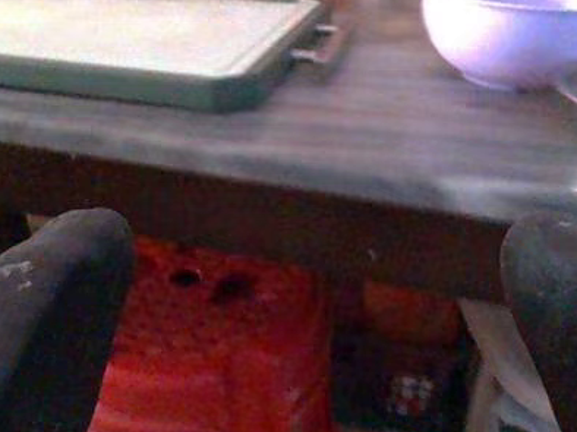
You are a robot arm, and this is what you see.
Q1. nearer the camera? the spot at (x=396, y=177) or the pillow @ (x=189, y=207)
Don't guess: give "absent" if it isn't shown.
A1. absent

